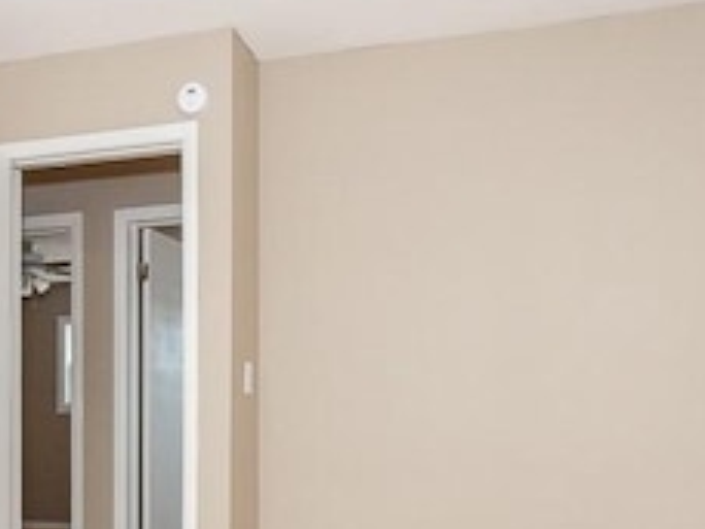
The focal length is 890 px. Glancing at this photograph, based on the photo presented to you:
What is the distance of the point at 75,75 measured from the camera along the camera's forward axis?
338 cm

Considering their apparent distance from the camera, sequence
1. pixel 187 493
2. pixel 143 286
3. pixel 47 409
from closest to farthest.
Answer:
pixel 187 493 < pixel 143 286 < pixel 47 409

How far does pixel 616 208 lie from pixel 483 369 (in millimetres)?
690

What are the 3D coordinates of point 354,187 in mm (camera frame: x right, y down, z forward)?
(-8, -263, 3395)

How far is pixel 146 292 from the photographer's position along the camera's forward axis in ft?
14.7

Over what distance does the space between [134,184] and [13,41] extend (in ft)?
4.06

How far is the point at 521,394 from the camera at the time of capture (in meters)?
3.13

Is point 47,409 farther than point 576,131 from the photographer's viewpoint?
Yes

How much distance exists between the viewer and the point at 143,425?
4.34 m

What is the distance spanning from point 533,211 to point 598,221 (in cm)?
22

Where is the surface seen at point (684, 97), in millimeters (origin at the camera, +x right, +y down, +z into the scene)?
(1071, -515, 3179)

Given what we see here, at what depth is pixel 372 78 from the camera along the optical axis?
3.44m

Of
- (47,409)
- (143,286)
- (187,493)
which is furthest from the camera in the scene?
(47,409)

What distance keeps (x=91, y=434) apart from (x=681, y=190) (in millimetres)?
2826

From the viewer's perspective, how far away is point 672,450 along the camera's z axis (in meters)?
2.99

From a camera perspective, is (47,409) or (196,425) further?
(47,409)

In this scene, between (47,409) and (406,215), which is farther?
(47,409)

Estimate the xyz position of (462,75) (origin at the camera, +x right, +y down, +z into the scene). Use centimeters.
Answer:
(37, -64, 337)

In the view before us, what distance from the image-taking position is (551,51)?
3309 mm

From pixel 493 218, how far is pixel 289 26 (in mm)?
977

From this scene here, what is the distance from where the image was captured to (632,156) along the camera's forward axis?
10.5 feet

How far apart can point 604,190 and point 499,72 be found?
56cm

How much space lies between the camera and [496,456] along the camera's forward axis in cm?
312
